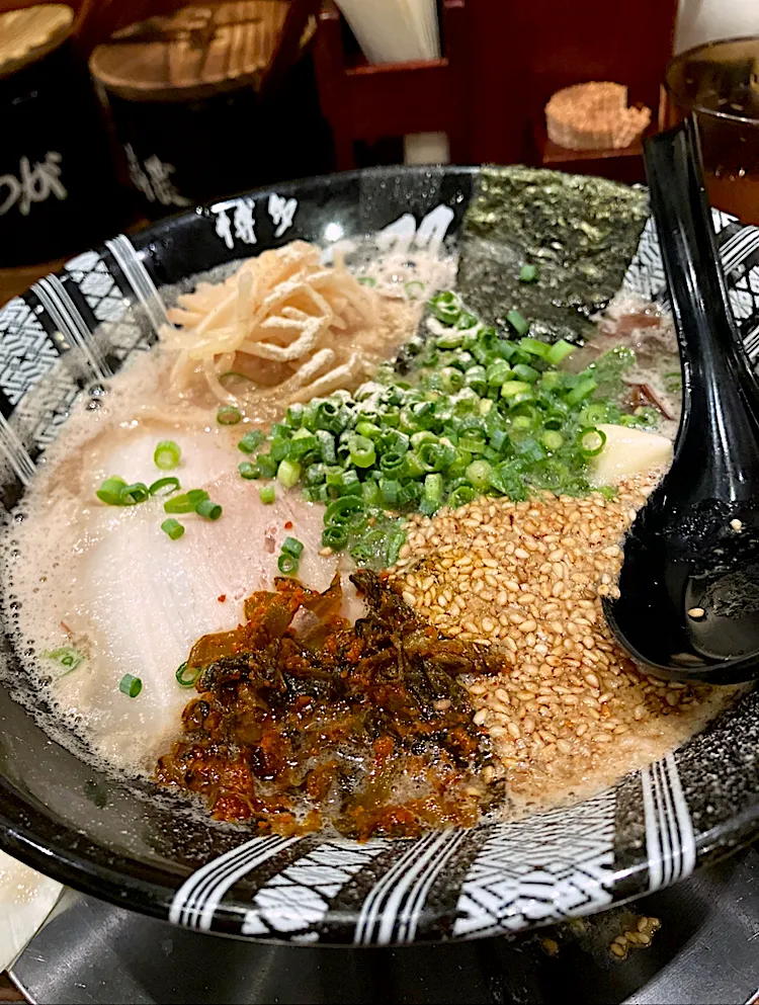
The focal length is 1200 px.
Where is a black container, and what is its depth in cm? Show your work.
Position in the image: (220, 141)
Endpoints: (127, 157), (325, 124)
Size in the image = √((325 − 127)² + (157 − 124)²) = 201 px
Real size ≈ 11.0 cm
Distance from the camera = focal length × real size / size in the image = 1200 × 11.0 / 201 = 65.7 cm
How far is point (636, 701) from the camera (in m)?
0.433
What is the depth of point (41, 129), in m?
0.647
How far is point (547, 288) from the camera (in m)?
0.586
